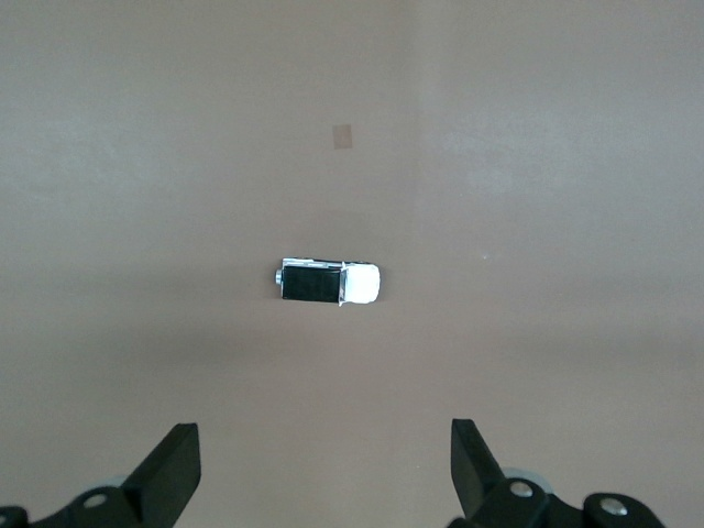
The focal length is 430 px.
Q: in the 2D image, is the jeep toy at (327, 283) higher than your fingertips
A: Yes.
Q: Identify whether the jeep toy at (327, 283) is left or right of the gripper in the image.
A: Left.
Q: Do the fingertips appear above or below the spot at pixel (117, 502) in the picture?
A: Above.
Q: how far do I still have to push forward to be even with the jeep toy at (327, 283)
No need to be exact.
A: Around 14 inches.
